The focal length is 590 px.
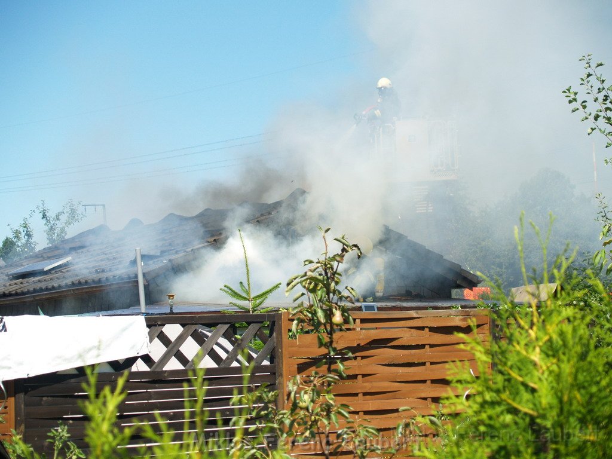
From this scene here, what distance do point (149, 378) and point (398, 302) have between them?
9.26m

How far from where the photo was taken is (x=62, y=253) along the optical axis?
19219 mm

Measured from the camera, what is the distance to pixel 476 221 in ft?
178

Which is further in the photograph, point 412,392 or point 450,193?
point 450,193

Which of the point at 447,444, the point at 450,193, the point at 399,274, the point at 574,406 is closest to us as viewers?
the point at 574,406

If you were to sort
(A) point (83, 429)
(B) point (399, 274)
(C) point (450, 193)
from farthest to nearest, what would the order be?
(C) point (450, 193) > (B) point (399, 274) > (A) point (83, 429)

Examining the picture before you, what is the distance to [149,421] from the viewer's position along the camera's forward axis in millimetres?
5234

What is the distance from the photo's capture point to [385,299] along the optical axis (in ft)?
50.8

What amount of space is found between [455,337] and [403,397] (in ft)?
2.59

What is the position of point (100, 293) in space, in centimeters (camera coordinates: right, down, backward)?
(-455, 141, -1298)

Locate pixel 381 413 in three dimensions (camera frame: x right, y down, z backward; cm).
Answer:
(72, 176, -562)

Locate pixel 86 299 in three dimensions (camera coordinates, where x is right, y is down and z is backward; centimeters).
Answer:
(-496, 159, -1330)

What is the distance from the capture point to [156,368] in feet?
17.6

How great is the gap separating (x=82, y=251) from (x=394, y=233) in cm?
981

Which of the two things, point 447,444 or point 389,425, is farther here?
point 389,425

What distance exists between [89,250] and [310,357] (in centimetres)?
1465

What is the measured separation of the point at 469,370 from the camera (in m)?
2.09

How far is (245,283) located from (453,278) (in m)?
6.00

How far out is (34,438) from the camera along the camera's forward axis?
514 cm

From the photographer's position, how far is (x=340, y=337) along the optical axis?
552 cm

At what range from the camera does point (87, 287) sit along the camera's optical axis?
1170cm

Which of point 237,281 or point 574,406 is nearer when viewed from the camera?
point 574,406

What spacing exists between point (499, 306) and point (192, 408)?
3064 mm
